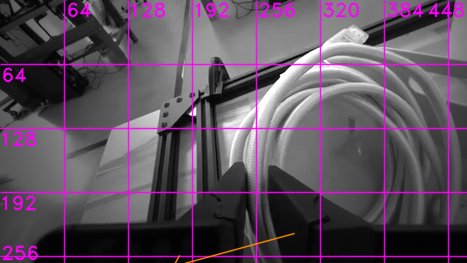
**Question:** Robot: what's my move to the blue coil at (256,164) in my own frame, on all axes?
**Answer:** About 0.1cm to the left, 0.6cm up and 0.2cm back.

